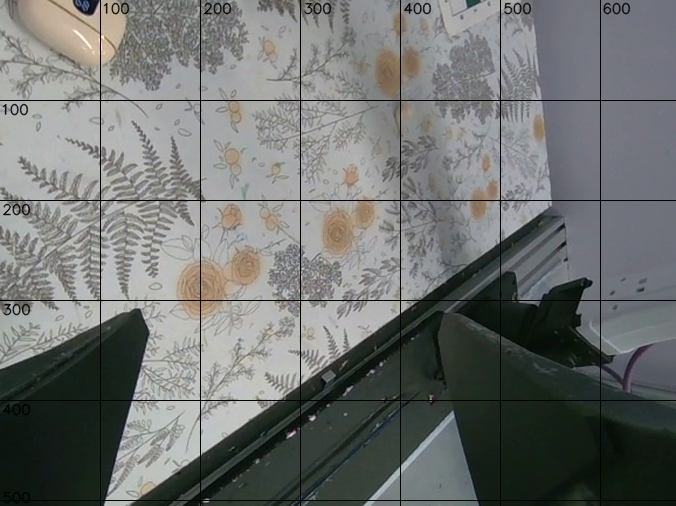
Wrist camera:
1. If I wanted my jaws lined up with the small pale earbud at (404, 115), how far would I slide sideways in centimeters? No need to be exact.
right by 11
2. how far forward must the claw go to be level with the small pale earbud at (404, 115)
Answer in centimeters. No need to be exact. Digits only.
36
